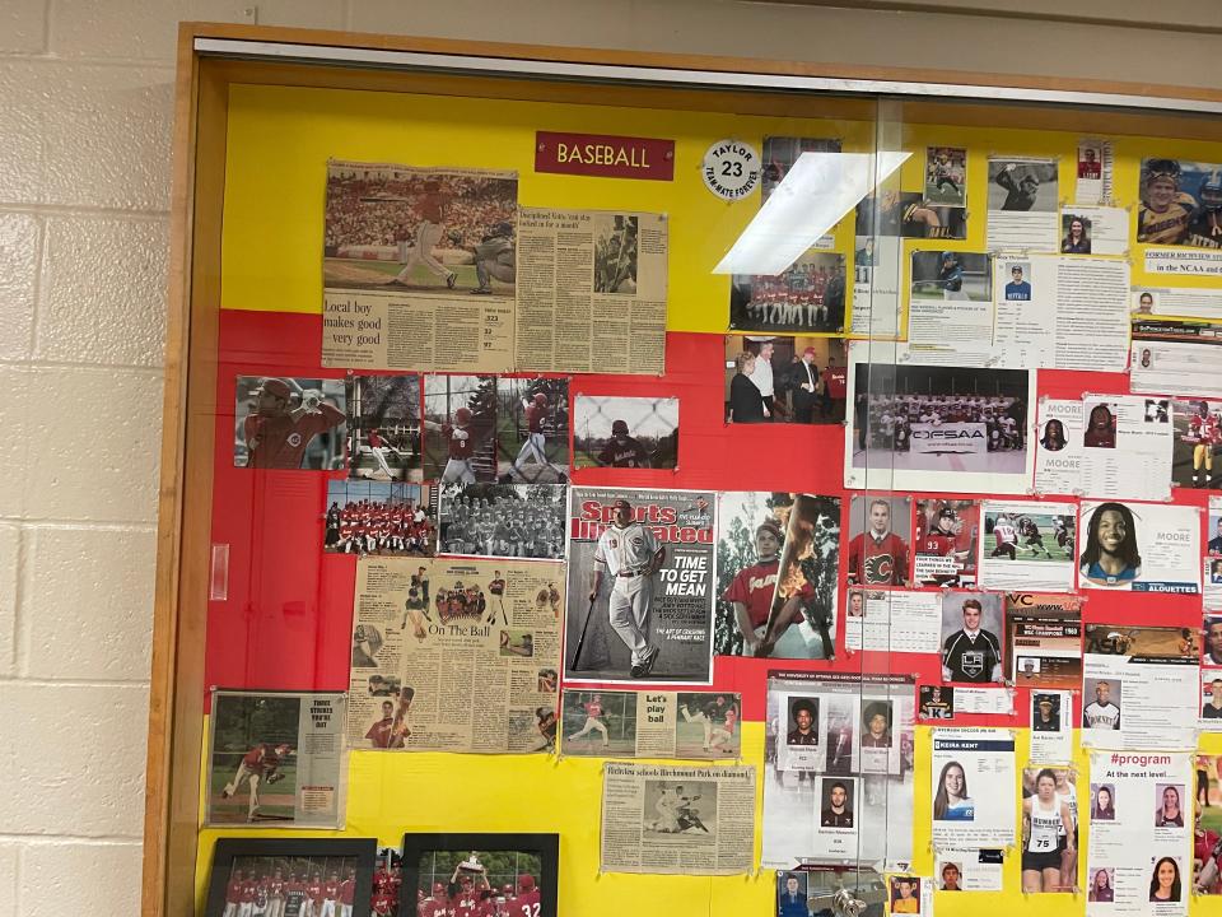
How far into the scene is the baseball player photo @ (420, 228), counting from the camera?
5.8 feet
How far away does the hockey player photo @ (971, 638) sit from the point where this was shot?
5.9 feet
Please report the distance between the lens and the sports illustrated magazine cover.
5.8 feet
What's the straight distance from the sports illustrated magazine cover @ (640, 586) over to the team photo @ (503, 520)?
0.7 feet
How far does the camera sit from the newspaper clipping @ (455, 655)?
5.8 feet
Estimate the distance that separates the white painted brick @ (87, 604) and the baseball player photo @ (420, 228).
2.3 feet
